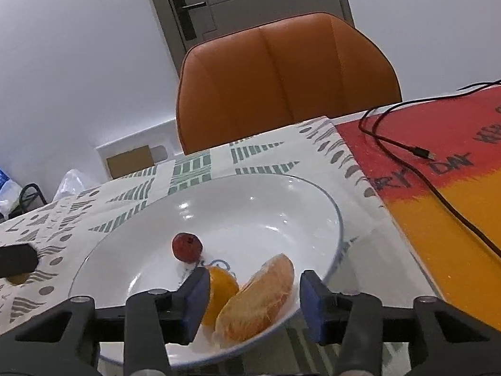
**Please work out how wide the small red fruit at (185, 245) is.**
roughly 2.6 centimeters

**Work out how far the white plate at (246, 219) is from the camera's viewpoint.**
roughly 31.1 centimeters

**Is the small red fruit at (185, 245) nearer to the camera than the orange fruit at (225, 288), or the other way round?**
the orange fruit

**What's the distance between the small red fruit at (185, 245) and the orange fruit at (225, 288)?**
roughly 8.2 centimeters

